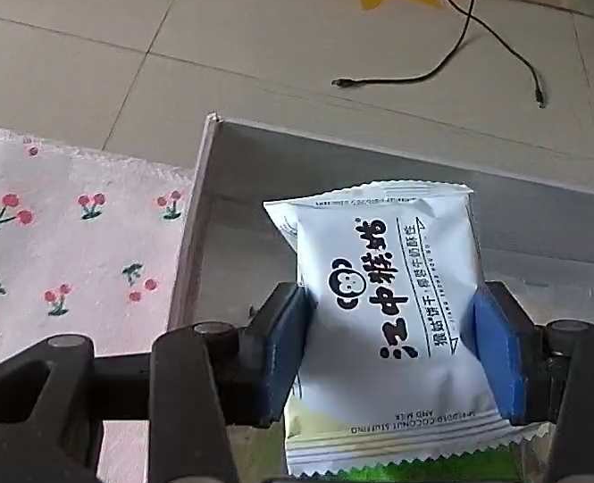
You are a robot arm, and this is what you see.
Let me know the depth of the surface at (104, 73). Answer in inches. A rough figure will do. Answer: 28 inches
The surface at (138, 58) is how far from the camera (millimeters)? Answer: 743 millimeters
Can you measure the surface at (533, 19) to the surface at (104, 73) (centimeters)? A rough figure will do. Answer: 64 centimeters
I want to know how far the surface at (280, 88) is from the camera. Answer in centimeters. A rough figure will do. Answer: 76 centimeters
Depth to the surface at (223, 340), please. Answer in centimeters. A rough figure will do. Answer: 11 centimeters
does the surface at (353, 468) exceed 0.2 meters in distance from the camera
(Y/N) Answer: N
